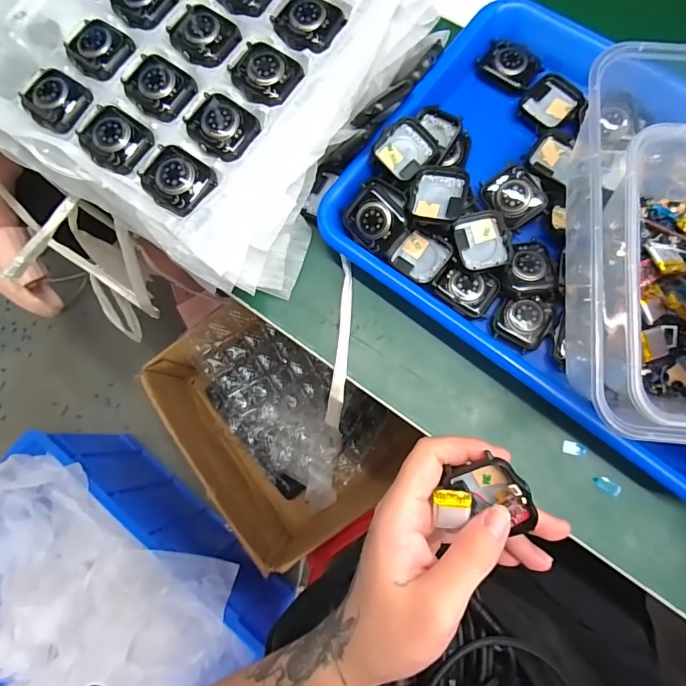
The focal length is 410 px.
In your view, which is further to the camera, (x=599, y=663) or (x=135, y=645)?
(x=135, y=645)

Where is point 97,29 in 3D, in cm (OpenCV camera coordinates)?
(-17.1, -21.8, 28.9)

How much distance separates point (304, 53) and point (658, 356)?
1.006ft

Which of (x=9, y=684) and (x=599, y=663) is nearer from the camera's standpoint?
(x=599, y=663)

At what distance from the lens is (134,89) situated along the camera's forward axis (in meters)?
0.281

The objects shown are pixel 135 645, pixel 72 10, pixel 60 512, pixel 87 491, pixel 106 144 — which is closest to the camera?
pixel 106 144

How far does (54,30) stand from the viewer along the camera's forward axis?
29.9cm

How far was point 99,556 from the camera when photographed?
72.3cm

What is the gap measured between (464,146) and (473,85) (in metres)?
0.065

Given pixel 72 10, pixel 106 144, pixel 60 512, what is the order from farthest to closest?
pixel 60 512 → pixel 72 10 → pixel 106 144

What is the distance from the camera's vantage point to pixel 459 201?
29.2 centimetres

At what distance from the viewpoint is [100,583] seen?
0.736m

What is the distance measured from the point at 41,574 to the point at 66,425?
1.465 ft

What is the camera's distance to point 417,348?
1.013ft

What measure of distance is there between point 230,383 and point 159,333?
315 millimetres

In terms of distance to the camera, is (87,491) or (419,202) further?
(87,491)

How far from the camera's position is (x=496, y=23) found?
0.324m

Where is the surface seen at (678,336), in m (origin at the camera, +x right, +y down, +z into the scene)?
(0.219, -0.004, 0.271)

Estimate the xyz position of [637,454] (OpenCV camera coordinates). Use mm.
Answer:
(185, 70, 260)

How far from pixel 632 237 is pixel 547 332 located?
8.8cm

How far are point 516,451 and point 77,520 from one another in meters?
0.790

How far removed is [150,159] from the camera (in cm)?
27.3

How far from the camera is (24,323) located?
1.096 meters
